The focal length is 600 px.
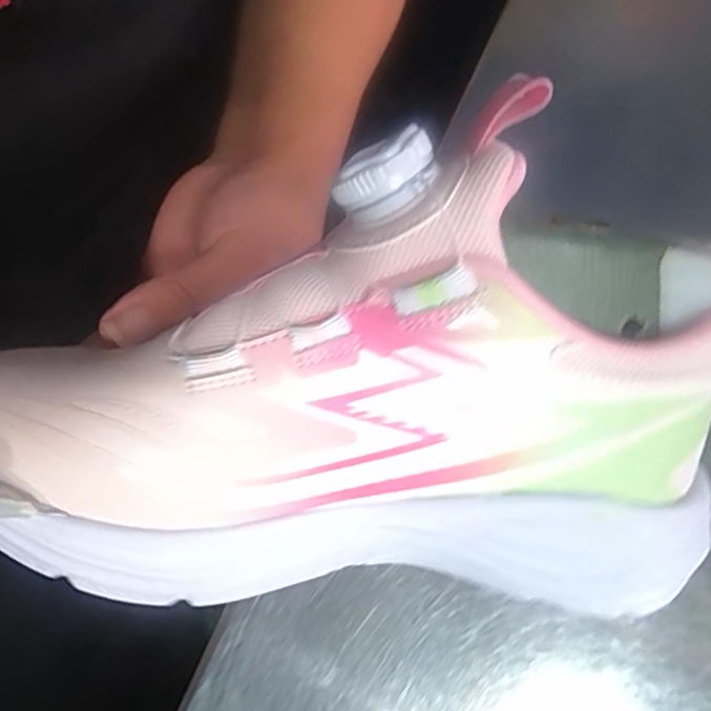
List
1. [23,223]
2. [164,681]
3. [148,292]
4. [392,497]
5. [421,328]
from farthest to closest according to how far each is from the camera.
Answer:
1. [164,681]
2. [23,223]
3. [148,292]
4. [392,497]
5. [421,328]

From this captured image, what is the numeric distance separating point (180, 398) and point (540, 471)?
0.321 feet

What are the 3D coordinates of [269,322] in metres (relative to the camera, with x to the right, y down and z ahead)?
(-0.022, -0.008, 0.156)

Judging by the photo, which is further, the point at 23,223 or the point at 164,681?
the point at 164,681

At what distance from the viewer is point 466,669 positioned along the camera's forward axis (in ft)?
0.766

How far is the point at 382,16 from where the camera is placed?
28.4 centimetres

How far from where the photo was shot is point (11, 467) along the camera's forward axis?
15.8 cm

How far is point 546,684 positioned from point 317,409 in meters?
0.157

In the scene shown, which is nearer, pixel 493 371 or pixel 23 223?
pixel 493 371

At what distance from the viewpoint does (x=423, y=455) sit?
0.160 metres

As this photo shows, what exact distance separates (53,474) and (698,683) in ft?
0.772

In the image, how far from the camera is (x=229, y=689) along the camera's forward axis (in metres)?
0.237

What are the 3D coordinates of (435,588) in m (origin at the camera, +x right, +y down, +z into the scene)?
(0.032, 0.092, 0.240)

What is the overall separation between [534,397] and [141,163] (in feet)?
0.644

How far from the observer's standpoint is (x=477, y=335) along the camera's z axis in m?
0.150

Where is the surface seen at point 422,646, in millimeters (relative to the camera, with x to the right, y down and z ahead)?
(26, 113, 236)

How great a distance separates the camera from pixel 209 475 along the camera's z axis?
157 millimetres

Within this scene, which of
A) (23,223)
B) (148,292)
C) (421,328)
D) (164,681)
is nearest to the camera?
(421,328)

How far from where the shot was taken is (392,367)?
15.2 cm

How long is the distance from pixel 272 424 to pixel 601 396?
8.7cm

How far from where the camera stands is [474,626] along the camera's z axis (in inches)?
9.28

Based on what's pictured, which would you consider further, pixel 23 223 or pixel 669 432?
pixel 23 223

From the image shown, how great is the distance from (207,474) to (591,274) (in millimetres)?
117
